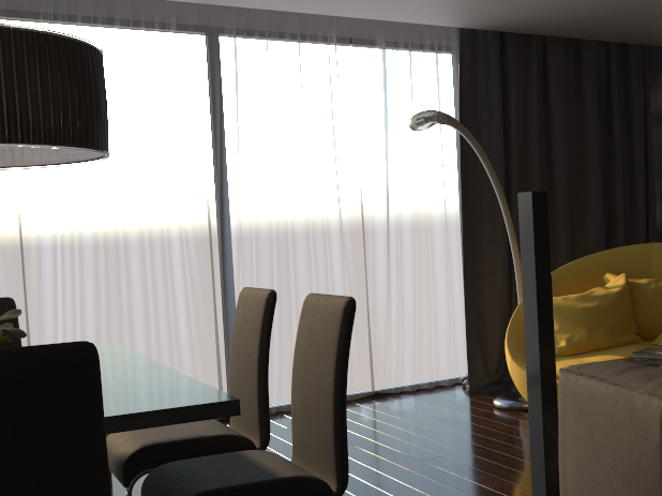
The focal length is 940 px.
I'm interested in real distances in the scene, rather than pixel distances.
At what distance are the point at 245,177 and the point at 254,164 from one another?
124 millimetres

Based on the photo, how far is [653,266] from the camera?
544 cm

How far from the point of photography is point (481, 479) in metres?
4.23

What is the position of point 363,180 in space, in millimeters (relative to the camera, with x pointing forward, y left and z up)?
(6526, -229, 465)

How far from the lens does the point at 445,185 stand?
6.90 meters

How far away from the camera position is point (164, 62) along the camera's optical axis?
587 centimetres

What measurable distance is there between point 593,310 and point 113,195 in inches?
113

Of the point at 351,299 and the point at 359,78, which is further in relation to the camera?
the point at 359,78

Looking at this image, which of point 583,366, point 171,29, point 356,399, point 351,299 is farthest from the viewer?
point 356,399

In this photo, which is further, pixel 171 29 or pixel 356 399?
pixel 356 399

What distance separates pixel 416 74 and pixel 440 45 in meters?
0.33

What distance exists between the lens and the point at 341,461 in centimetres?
267

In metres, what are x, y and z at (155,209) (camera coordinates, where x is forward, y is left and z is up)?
(5.87, 1.05, 0.23)

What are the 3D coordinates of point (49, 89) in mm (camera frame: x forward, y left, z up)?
(2599, 732, 416)

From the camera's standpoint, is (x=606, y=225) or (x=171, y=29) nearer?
(x=171, y=29)

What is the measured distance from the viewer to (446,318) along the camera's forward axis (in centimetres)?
681

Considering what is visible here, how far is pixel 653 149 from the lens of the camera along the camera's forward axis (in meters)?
7.28

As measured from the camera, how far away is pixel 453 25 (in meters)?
6.24

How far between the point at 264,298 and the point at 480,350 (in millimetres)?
3421

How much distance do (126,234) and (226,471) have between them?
131 inches

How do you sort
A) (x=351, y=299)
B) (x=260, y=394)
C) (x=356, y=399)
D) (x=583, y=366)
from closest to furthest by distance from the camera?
(x=351, y=299), (x=583, y=366), (x=260, y=394), (x=356, y=399)

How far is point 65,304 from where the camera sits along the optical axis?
564 cm

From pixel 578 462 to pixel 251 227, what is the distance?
356cm
